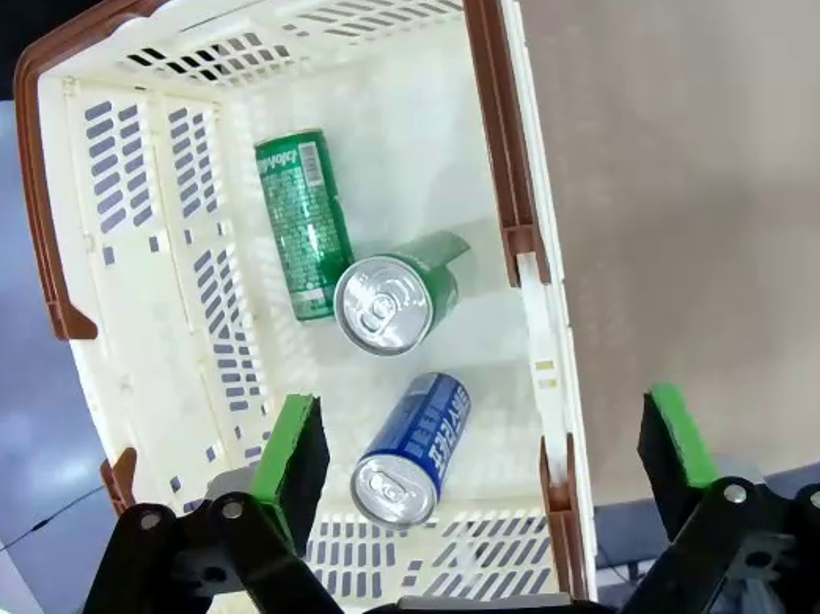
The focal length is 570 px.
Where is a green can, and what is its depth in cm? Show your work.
Position in the image: (396, 292)
Edges: (391, 252), (422, 337)
Apparent size = sqrt((422 - 391)**2 + (337 - 252)**2) = 90 px
Physical size ~ 4.5 cm
Distance = focal length * physical size / apparent size = 570 * 4.5 / 90 = 28.5 cm
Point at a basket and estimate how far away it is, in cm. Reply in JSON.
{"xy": [362, 18], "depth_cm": 30.4}
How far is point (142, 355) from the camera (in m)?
0.293
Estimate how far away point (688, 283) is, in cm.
39.0
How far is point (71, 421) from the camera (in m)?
1.598
